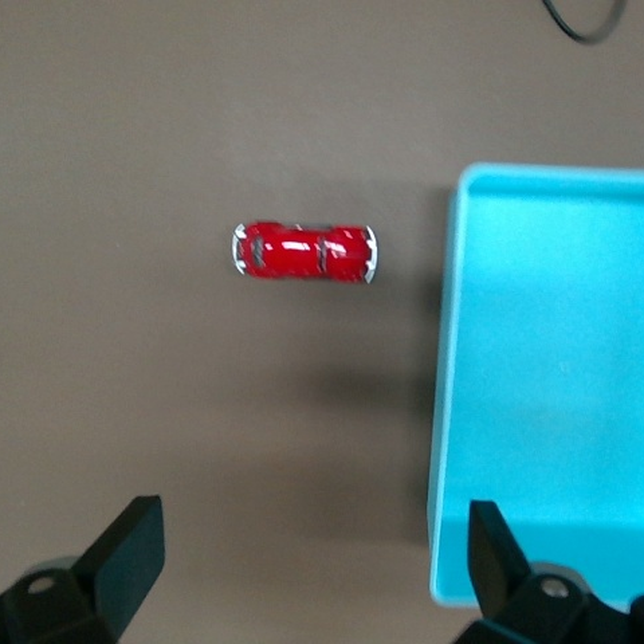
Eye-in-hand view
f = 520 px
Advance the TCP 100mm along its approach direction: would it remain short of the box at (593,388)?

yes

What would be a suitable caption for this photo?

A small red toy car sits beside a bright blue bin, with a black gripper reaching in from below.

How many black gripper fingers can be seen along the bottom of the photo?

Two black gripper fingers can be seen there.

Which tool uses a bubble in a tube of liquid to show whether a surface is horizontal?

A spirit level uses a bubble in a tube of liquid to show this.

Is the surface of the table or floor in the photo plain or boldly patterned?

It is plain, with no bold pattern on it.

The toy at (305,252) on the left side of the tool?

yes

